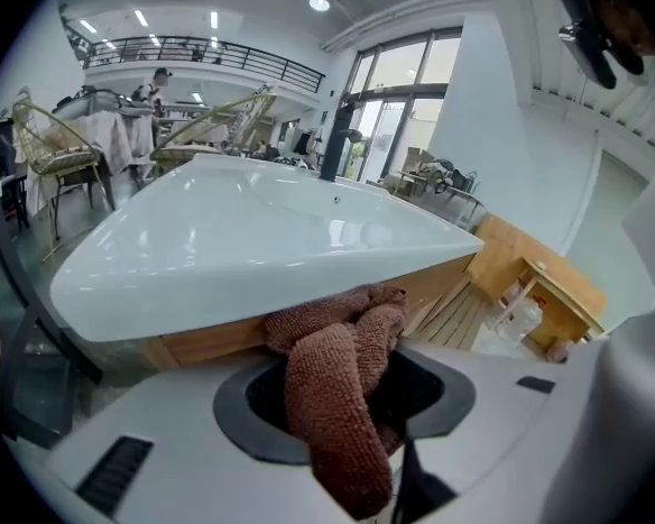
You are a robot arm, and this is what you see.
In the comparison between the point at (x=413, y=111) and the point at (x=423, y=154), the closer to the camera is the point at (x=423, y=154).
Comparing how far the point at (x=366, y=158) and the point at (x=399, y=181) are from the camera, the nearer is the point at (x=399, y=181).
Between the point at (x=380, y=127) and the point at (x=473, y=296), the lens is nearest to the point at (x=473, y=296).
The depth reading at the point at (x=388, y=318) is 9 centimetres.
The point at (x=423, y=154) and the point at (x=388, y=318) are 275 centimetres apart.
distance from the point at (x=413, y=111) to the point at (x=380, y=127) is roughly 87 centimetres
